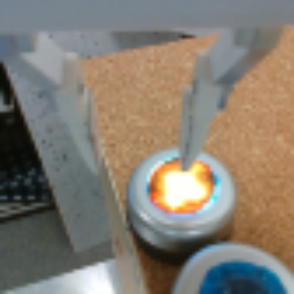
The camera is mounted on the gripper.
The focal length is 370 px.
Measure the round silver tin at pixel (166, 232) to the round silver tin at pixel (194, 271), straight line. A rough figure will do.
roughly 1 inch
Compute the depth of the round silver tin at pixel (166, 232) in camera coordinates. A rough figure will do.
roughly 8 inches
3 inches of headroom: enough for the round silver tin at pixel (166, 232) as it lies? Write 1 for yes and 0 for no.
1
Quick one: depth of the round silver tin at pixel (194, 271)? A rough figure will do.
roughly 7 inches
